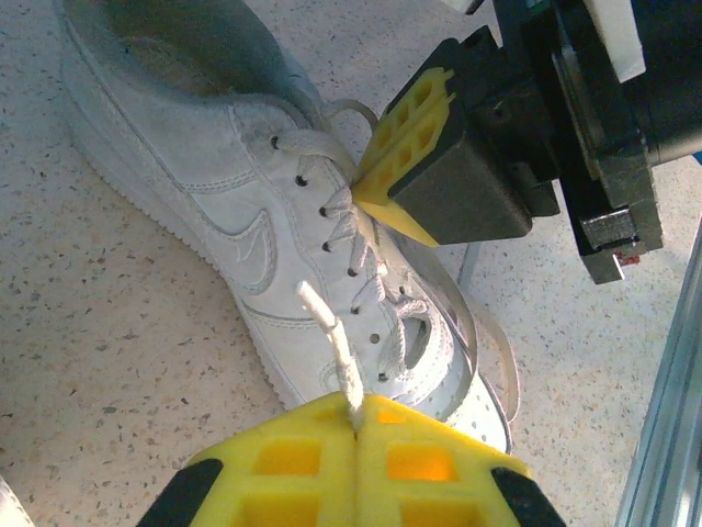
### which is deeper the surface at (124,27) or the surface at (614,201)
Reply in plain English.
The surface at (124,27), it's more distant.

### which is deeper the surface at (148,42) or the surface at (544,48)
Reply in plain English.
The surface at (148,42), it's more distant.

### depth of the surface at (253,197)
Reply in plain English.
Somewhere near 14.6 centimeters.

